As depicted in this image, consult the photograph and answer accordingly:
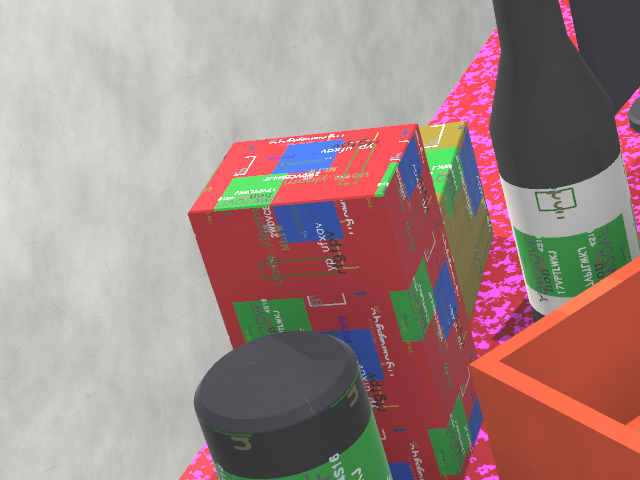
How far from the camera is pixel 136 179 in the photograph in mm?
1299

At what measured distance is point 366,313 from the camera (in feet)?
2.691

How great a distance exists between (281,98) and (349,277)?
69.9 centimetres

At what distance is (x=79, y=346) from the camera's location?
1233mm

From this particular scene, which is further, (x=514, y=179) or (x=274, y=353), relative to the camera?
(x=514, y=179)

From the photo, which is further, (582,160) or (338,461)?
(582,160)

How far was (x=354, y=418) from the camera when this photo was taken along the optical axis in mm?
767

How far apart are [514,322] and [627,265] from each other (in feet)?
0.438

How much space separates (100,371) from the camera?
4.119 ft

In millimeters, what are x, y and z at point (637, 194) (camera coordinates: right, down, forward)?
(187, -27, 1058)

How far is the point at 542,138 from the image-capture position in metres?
0.837

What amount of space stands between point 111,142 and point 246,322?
456 mm

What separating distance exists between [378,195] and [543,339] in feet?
0.347

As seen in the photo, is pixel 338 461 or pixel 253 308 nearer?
pixel 338 461

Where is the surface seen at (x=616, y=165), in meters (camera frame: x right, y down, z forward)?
(0.142, -0.036, 0.857)

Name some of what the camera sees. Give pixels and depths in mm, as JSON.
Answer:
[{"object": "box", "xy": [351, 277], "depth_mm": 812}]

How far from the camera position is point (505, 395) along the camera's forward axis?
0.795 meters

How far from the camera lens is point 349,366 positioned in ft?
2.530
